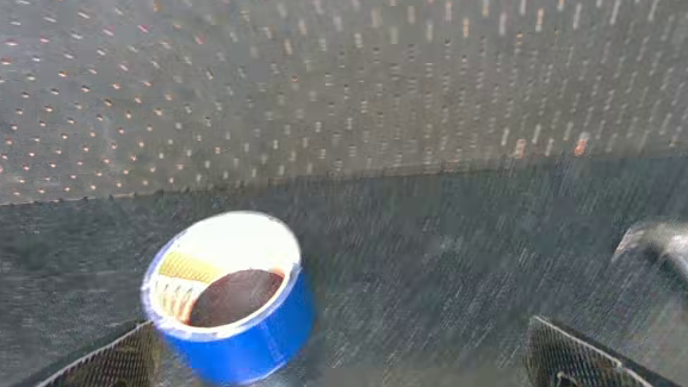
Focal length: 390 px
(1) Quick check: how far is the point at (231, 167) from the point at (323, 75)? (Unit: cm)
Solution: 12.9 centimetres.
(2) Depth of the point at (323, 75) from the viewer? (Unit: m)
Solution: 0.331 metres.
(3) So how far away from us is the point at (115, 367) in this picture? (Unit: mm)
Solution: 77 millimetres.
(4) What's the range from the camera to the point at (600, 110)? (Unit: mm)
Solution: 354 millimetres.
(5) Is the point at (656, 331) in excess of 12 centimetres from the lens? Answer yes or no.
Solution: Yes.
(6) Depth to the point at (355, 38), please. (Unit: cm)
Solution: 31.3 centimetres.
